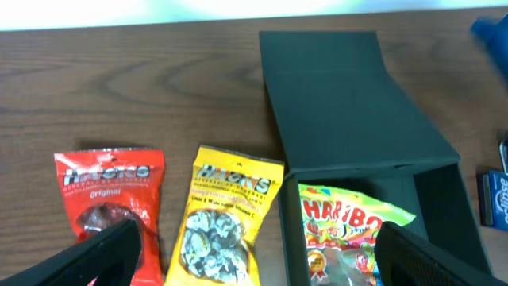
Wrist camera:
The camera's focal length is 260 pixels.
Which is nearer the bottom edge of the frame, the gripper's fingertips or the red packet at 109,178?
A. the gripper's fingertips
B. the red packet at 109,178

A.

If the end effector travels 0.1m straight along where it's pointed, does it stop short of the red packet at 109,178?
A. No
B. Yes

B.

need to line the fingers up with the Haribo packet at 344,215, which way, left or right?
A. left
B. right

B.

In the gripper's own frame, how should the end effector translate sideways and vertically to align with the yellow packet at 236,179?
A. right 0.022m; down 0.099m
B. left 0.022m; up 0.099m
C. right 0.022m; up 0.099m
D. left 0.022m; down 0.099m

D.

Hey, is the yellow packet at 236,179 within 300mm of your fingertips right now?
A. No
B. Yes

B.

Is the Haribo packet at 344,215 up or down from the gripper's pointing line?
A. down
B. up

A.

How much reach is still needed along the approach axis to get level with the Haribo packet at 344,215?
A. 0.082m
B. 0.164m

B.

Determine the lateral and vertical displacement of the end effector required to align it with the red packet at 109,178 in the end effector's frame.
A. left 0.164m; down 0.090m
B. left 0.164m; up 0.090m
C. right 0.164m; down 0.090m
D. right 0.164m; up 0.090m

A.

